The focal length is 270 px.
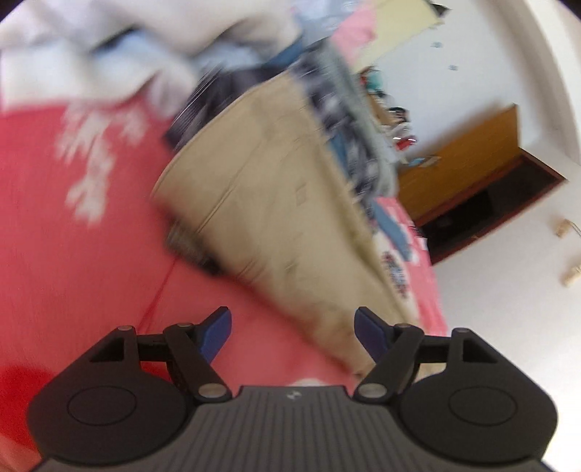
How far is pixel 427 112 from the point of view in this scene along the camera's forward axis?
217.3cm

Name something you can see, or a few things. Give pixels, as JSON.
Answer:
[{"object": "red bed", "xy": [84, 261]}]

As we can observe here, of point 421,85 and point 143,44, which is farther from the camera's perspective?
point 421,85

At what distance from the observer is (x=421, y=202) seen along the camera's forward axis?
8.495 ft

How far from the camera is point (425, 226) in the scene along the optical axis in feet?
10.049

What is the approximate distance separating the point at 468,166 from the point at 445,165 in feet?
1.131

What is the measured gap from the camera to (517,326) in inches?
49.26

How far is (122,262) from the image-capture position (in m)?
0.120

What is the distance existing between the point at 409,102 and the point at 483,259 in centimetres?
158.9

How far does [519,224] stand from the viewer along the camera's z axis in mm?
1697

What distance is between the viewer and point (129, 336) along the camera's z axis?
0.272 feet

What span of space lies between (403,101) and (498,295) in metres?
1.905

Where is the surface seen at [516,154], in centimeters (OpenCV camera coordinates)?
(253.5, -106.1, 213.4)

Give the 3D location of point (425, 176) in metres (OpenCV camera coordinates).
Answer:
(1.247, -0.677, 2.268)

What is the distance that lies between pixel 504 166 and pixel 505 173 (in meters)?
0.084

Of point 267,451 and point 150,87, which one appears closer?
point 267,451

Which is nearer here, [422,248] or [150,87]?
[150,87]

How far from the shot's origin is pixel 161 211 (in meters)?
0.157
